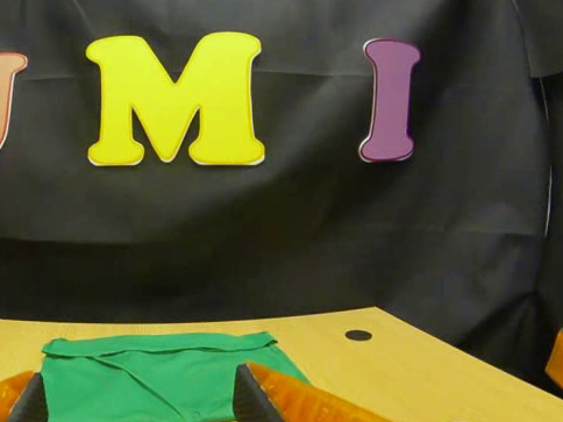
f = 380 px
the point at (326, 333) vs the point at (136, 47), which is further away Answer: point at (326, 333)
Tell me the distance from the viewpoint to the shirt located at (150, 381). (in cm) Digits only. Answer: 43.9
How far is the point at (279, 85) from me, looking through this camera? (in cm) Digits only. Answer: 65.7
